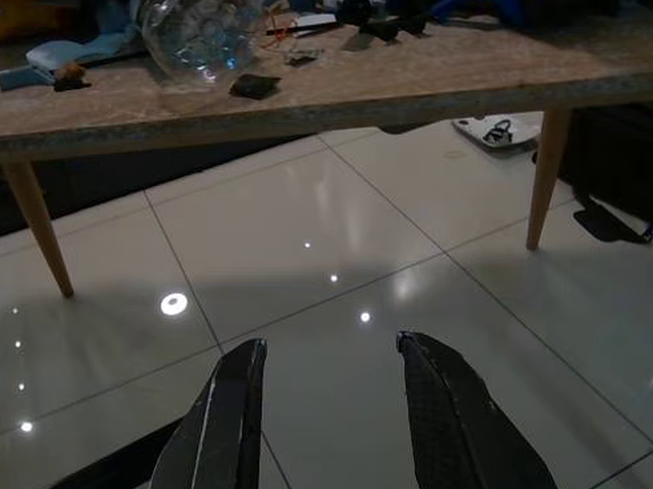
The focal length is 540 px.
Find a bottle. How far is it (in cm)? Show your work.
Location: (196, 15)
Edge pixels: (136, 25), (257, 25)
Span in pixels = 257 - 136 = 121 px
True span: about 7.7 cm
Depth = focal length * true span / span in pixels = 540 * 7.7 / 121 = 34.4 cm
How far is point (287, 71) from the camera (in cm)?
34.4
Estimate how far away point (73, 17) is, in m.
0.394
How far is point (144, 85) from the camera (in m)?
0.343
